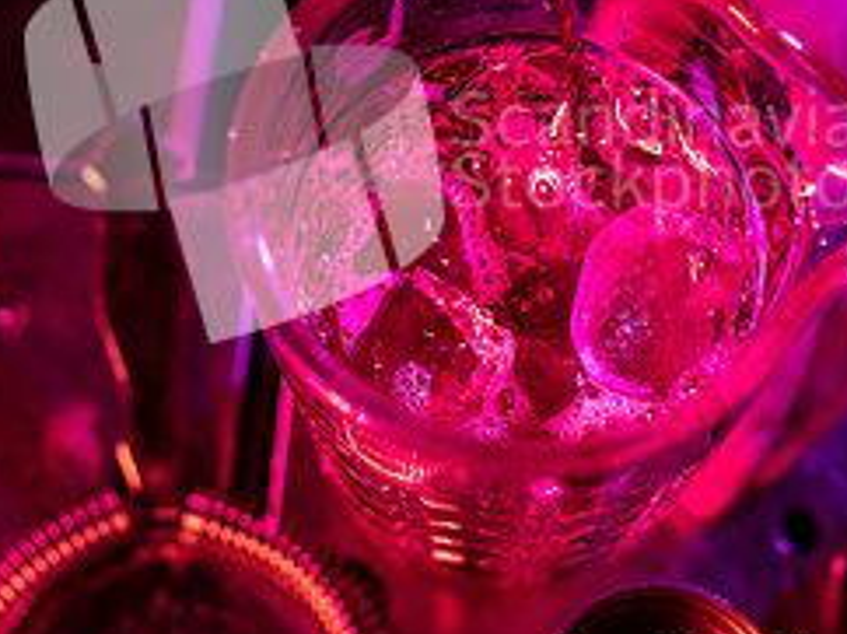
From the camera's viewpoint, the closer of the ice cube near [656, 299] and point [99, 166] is the ice cube near [656, 299].
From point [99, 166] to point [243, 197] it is 2in.
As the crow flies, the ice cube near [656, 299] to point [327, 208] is 2in.
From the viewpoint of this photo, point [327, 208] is 9in away.
